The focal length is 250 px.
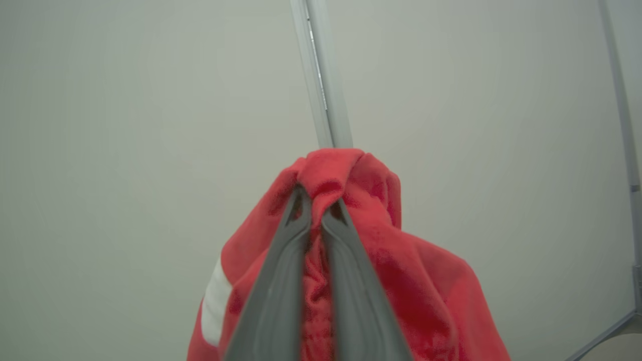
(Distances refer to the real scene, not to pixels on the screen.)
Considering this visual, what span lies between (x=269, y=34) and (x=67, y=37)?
0.308 metres

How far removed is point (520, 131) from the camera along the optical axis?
1.837 ft

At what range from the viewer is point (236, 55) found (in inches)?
16.55

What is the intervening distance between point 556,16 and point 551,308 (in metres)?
0.778

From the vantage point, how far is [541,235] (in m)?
0.653

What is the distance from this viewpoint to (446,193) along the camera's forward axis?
55.0cm

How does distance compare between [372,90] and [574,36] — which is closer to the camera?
[372,90]

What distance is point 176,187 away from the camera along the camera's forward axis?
1.268 ft

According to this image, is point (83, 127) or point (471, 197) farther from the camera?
point (471, 197)

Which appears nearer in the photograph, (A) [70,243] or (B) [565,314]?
(A) [70,243]

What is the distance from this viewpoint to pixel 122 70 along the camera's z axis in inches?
14.40

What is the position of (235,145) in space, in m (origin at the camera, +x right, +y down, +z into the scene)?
(-0.146, -0.051, 0.418)

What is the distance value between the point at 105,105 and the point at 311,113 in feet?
1.067

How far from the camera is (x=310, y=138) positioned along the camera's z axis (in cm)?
45.9

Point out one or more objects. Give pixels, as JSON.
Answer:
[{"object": "red garment", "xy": [401, 271]}]

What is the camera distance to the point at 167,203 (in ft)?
1.250

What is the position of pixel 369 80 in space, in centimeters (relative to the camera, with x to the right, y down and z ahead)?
(9.3, -18.0, 46.7)

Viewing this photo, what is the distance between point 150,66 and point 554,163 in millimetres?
878
